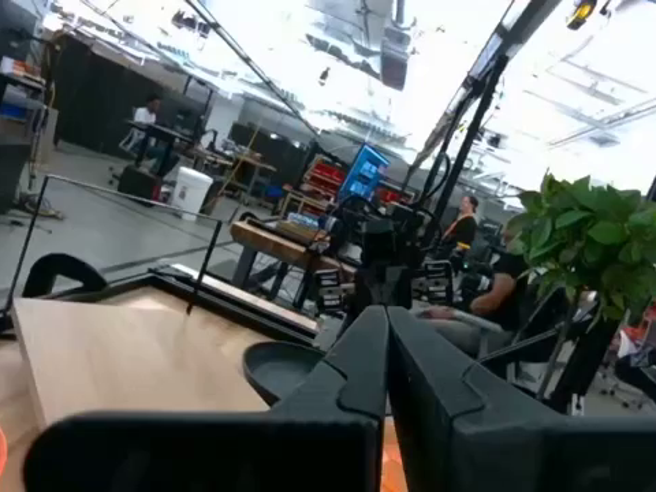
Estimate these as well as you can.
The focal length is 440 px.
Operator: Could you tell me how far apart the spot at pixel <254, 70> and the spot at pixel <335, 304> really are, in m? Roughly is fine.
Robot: ~5.07 meters.
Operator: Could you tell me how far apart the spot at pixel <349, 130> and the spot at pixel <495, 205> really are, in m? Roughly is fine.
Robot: ~1.85 meters.
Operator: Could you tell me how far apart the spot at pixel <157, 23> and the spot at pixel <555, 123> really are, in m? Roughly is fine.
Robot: ~4.45 meters.
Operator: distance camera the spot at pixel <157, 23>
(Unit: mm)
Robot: ~5053 millimeters.
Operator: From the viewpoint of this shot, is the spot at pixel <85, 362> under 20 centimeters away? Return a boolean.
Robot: False
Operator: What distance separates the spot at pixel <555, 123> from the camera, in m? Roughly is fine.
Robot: ~4.36 meters.
